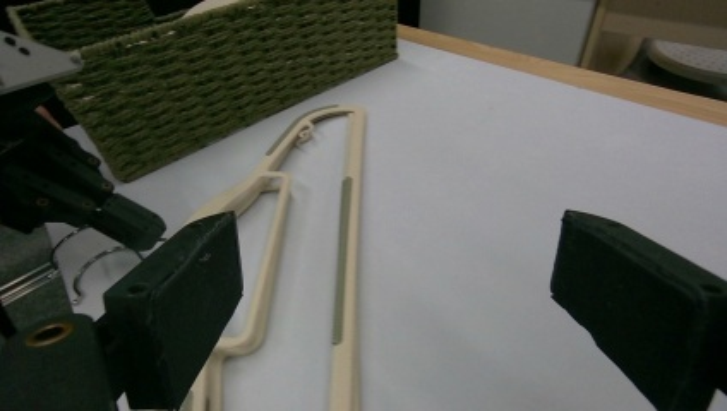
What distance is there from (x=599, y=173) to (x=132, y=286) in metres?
0.34

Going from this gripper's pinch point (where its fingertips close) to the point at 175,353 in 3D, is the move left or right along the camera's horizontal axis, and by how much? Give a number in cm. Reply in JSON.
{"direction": "left", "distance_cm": 4.3}

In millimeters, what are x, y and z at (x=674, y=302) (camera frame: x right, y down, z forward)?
(55, 17, 65)

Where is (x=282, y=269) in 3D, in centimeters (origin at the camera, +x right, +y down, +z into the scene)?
(-5.7, 4.5, 26.2)

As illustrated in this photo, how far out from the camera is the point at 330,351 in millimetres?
214

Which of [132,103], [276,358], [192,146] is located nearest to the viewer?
[276,358]

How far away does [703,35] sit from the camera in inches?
42.68

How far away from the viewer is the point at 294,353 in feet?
0.71

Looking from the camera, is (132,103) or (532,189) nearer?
(532,189)

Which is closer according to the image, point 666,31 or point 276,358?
point 276,358

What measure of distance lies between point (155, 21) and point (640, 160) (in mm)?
611

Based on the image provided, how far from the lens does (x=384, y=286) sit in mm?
244

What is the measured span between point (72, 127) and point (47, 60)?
0.29 m

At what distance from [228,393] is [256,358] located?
0.072 feet

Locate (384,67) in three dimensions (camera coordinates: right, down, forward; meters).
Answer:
(0.030, -0.184, 0.496)

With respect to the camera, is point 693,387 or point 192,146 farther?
point 192,146

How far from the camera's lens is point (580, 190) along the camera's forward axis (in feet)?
0.96

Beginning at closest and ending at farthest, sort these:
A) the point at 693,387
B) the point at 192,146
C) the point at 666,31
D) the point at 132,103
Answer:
the point at 693,387
the point at 132,103
the point at 192,146
the point at 666,31

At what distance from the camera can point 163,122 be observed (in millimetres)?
354

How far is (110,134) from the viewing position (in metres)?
0.33

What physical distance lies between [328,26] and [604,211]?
0.34m

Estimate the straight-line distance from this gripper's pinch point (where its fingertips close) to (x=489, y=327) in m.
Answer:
0.14

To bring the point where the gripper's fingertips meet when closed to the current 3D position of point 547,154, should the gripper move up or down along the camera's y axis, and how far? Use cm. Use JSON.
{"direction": "up", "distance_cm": 5.1}

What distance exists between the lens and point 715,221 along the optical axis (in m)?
0.26

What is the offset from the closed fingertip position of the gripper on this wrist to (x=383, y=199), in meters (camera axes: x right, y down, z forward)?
(0.008, -0.011, 0.194)

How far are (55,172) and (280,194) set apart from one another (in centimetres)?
14.8

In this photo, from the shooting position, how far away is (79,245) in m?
0.30
